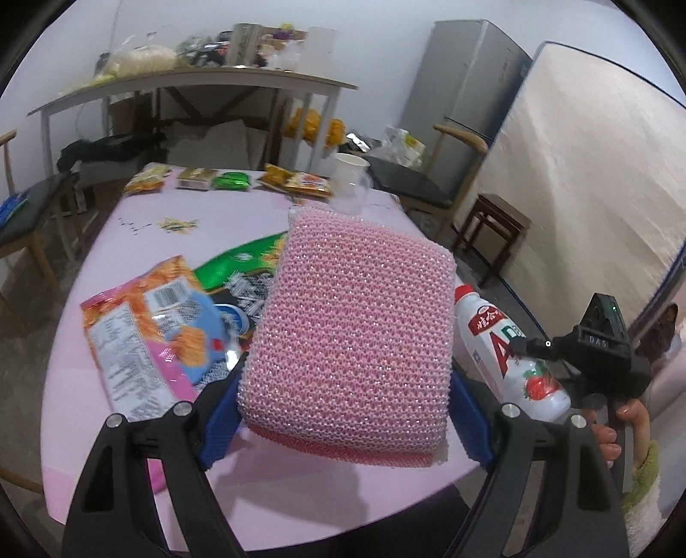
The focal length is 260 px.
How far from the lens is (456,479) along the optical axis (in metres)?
0.18

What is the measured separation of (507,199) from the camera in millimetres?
1357

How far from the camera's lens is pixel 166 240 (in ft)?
0.98

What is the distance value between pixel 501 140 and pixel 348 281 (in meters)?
1.91

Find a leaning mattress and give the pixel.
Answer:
(588, 180)

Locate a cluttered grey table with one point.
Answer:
[193,82]

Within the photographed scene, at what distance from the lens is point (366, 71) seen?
1491 millimetres

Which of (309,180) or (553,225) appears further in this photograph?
(553,225)

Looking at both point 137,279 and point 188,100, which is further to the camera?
point 188,100

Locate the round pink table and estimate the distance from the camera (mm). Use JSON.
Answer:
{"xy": [129, 232], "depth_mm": 288}

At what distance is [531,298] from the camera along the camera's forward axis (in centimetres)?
125.9

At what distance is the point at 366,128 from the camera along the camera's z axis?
1.83 metres

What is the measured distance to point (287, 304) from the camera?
0.09 m

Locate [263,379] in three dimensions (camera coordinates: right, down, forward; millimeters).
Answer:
(-26, 29, 80)

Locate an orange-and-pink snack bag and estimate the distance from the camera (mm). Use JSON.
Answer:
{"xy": [146, 344], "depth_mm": 168}

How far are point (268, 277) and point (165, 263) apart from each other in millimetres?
120

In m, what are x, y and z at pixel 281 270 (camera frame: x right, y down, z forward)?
(-0.023, -0.007, 0.097)

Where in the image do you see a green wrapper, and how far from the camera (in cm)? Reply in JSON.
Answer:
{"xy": [240, 262], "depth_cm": 25.4}

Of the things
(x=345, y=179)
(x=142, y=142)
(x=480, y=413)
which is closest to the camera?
(x=480, y=413)

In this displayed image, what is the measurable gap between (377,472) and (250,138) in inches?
55.34

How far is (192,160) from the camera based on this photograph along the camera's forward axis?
92.1 centimetres

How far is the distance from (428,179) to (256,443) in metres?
1.24

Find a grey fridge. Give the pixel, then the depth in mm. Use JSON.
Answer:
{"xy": [467, 90], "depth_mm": 1204}
